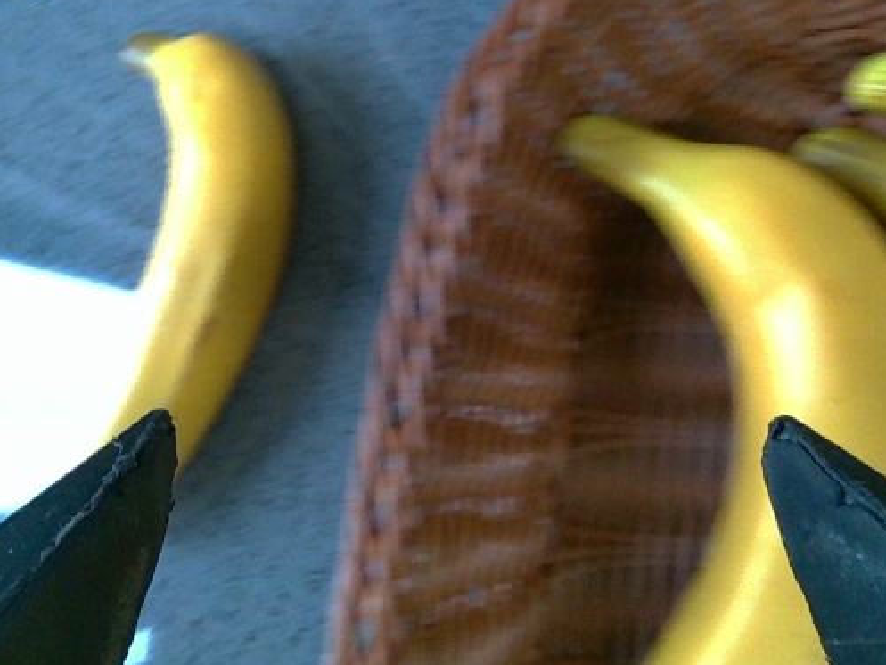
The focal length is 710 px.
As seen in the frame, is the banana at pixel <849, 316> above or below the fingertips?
Above
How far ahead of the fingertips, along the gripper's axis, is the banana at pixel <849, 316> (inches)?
2.0 inches
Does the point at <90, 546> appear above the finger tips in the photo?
No
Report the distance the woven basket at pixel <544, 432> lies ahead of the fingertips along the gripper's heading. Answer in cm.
7.5 centimeters
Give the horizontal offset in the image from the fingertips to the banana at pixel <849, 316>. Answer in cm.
Right: 8.6 centimeters
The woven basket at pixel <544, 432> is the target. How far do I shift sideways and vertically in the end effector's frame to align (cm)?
Right: 2.9 centimeters, down: 6.9 centimeters
